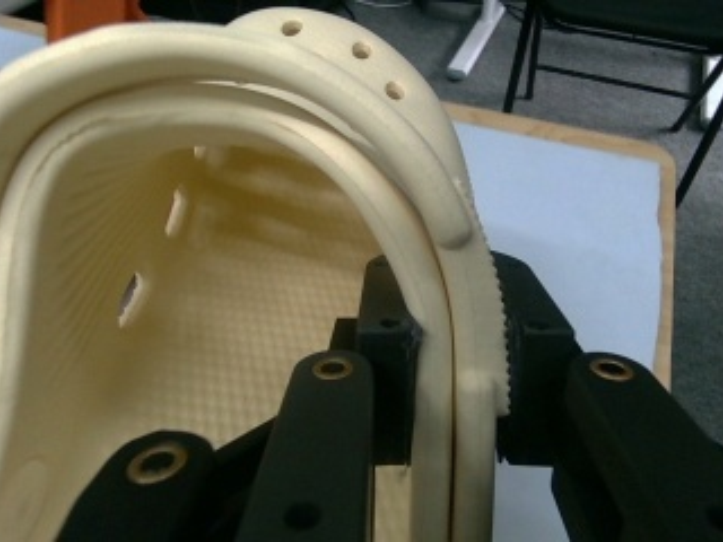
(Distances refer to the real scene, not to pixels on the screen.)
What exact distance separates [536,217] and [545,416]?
0.860 feet

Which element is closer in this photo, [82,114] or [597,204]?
[82,114]

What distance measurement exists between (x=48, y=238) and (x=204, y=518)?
0.208 feet

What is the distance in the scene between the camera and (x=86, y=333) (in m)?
0.123

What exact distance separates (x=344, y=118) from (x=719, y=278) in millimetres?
1198

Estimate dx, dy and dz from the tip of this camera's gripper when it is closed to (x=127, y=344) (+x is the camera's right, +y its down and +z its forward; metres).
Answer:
(-0.087, 0.016, 0.043)

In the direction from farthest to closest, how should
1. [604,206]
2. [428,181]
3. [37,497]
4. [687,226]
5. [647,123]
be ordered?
[647,123] > [687,226] > [604,206] > [37,497] > [428,181]

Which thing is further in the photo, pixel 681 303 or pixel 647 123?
pixel 647 123

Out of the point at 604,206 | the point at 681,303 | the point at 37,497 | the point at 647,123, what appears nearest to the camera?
the point at 37,497

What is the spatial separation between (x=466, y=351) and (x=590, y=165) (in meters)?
0.314

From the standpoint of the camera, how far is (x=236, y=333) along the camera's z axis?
16.7cm

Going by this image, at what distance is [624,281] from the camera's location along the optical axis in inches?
11.12

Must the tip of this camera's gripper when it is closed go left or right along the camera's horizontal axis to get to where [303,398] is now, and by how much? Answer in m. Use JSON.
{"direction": "left", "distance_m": 0.024}

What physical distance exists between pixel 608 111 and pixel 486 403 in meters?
1.538

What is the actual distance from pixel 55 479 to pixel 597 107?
1566 millimetres

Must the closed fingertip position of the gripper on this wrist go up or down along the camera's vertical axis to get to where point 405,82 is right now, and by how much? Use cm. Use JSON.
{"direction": "up", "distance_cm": 5.2}

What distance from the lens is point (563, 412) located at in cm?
7.3

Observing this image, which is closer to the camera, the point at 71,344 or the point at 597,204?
the point at 71,344

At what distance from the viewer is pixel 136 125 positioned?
8.4 cm

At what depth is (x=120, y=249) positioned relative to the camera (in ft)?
0.439

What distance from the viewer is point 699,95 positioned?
1.127 m

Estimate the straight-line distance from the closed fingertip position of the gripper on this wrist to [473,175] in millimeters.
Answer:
254

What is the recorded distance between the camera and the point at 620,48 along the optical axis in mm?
1528

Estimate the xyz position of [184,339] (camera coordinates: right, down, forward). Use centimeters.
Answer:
(-5.8, 2.3, 16.6)

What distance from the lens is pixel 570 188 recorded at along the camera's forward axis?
33.1cm

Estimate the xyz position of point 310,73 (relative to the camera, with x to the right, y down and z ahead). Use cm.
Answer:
(-0.8, -3.1, 7.7)

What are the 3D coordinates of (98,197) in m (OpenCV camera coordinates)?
(-0.052, -0.015, 0.101)
